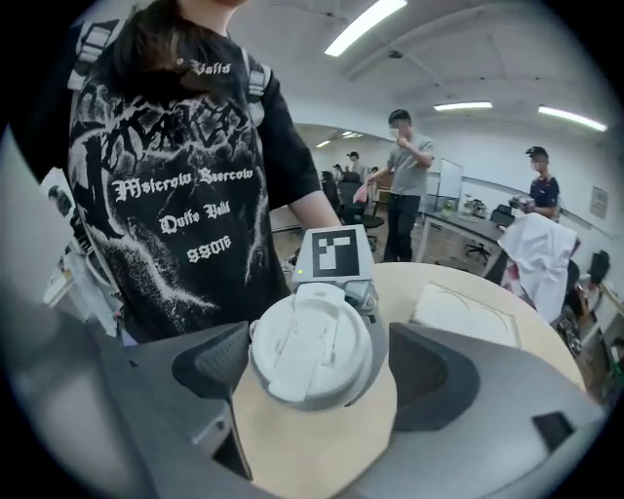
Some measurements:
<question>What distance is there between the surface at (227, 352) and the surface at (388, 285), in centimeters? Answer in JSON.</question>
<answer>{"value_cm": 44.7}</answer>
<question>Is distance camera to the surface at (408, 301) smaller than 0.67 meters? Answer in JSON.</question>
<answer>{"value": true}</answer>
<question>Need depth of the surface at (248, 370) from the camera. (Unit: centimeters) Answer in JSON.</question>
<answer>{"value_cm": 20.9}</answer>
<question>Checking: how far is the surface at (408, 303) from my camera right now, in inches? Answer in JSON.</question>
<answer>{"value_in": 13.4}</answer>
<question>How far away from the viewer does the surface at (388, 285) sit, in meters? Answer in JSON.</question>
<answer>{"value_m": 0.414}</answer>
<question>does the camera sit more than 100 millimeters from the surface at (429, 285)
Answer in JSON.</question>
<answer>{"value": true}</answer>
